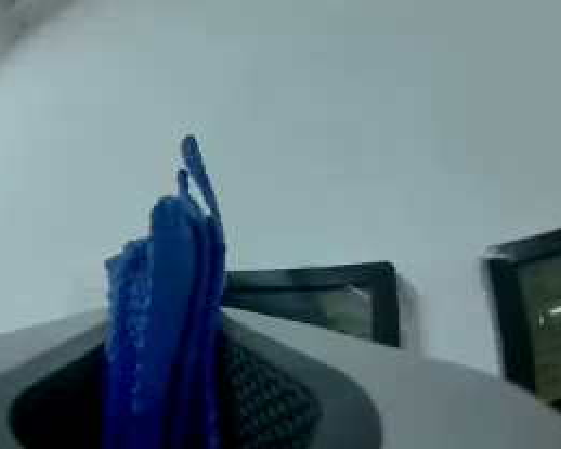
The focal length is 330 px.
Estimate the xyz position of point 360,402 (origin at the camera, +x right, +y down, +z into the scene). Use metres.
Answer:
(0.019, 0.039, 0.073)

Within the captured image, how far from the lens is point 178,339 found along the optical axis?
0.09 meters

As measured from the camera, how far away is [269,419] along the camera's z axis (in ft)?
0.29

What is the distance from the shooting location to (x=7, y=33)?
95.4cm

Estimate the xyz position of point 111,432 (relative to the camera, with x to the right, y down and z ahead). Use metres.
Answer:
(-0.040, 0.058, 0.075)

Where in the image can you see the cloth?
(167, 315)

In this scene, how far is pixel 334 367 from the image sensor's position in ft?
0.28

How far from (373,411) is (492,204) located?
4.27 inches

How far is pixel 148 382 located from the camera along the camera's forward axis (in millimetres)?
80

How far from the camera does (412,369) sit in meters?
0.08

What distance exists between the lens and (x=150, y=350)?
0.08 metres

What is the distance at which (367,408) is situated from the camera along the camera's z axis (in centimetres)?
7.1
